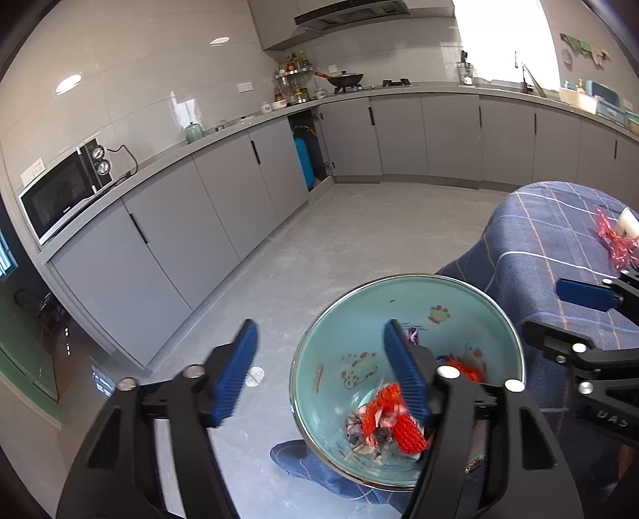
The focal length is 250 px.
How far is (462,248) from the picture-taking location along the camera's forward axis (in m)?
1.152

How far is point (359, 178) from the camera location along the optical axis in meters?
2.021

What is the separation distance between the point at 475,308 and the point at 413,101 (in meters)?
1.712

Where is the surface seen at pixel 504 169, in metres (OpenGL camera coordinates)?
(1.341, 0.674, -1.328)

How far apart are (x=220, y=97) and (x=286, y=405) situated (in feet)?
6.852

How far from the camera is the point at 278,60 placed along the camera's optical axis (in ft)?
6.204

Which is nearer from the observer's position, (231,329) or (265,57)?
(231,329)

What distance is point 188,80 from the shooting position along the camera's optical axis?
1244 millimetres

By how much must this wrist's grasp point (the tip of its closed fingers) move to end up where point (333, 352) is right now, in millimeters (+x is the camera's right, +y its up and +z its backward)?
(16, -73, -152)

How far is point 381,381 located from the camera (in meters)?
0.361

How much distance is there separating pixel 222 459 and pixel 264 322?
0.635 meters

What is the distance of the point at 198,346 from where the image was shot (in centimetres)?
103.0

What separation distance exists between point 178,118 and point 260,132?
68.2 cm

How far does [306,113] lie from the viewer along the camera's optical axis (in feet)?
5.931

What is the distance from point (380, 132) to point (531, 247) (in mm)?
1739

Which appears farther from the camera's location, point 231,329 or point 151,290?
point 231,329

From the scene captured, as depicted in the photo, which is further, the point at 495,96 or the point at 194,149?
the point at 495,96

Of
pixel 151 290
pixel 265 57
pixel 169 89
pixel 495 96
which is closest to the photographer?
pixel 151 290

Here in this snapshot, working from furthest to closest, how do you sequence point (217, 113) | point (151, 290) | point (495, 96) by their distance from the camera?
point (217, 113) > point (495, 96) > point (151, 290)

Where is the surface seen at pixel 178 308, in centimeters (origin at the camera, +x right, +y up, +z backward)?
(-67.7, -21.7, -102.6)

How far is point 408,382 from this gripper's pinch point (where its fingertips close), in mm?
62

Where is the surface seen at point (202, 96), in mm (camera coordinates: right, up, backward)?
(-888, 1253, -1397)

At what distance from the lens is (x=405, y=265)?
1.166 metres

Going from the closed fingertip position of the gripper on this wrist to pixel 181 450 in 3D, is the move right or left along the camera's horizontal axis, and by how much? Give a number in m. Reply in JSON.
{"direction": "left", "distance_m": 0.034}

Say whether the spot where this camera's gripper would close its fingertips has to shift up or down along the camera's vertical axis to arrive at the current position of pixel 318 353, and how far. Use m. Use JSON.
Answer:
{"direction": "down", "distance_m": 0.064}

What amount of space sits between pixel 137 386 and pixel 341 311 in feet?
0.751

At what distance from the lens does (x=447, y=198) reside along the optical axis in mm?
1550
